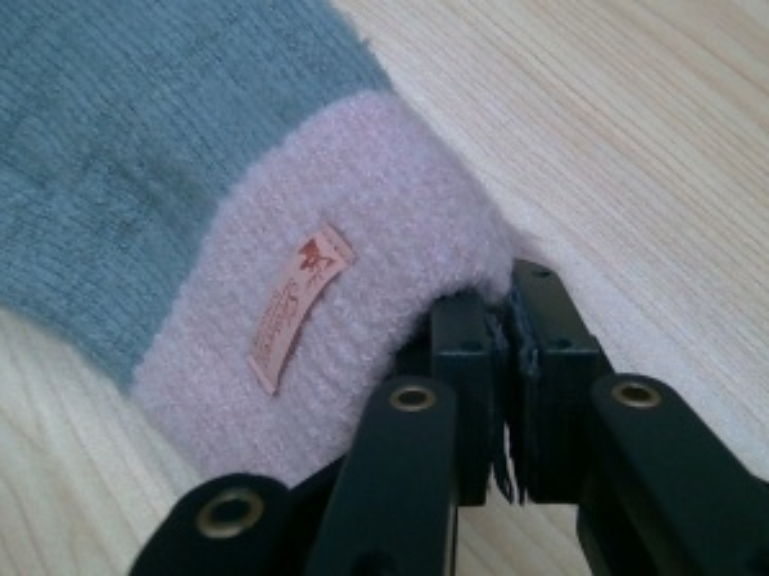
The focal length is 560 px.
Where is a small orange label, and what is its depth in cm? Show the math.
Pixel: (299, 304)
Endpoints: (257, 373), (337, 232)
Span in pixels = sqrt((337 - 257)**2 + (373 - 232)**2) = 162 px
True span ~ 2.8 cm
Distance from the camera = focal length * true span / span in pixels = 560 * 2.8 / 162 = 9.7 cm
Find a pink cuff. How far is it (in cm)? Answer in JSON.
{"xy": [335, 255], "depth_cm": 9.8}
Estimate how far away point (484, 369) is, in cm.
7.5
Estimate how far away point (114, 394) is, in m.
0.141
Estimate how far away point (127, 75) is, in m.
0.140
